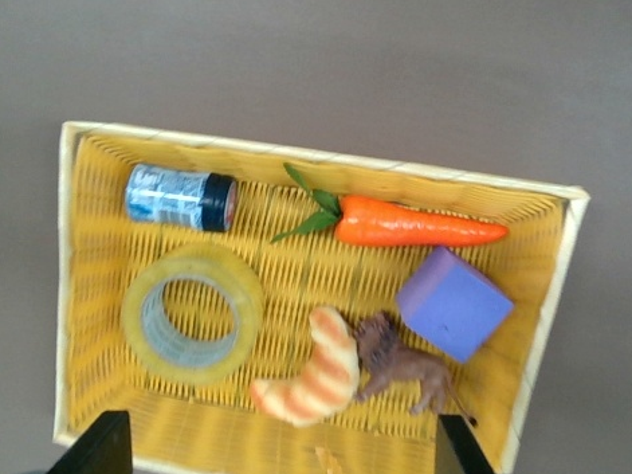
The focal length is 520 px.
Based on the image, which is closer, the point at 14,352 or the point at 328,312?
the point at 328,312

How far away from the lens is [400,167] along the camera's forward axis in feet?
1.206

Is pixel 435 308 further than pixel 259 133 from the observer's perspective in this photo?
No

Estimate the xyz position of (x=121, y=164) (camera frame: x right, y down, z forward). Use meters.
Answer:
(-0.160, -0.060, 0.429)

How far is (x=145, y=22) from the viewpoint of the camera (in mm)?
425

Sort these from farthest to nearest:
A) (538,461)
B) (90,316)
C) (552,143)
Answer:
(538,461), (90,316), (552,143)

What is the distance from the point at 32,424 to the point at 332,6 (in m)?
0.485

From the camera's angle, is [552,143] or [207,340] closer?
[552,143]

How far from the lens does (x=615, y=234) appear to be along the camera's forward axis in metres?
0.439

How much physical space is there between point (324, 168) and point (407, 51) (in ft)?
0.408

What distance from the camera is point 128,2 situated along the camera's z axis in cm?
42.2

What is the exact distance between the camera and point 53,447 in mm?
521

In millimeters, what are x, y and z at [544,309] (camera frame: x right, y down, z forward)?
(172, 55, 387)

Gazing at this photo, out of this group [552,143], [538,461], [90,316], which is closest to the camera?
[552,143]

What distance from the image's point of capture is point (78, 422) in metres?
0.444

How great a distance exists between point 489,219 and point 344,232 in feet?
0.398

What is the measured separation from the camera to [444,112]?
0.425 m

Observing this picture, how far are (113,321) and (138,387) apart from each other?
0.067m

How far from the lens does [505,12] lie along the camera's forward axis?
15.99 inches

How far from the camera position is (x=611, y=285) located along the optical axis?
449 mm

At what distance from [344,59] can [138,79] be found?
0.172 metres

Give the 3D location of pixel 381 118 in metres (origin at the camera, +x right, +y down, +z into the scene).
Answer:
(0.055, -0.098, 0.430)

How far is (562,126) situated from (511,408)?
0.761 ft
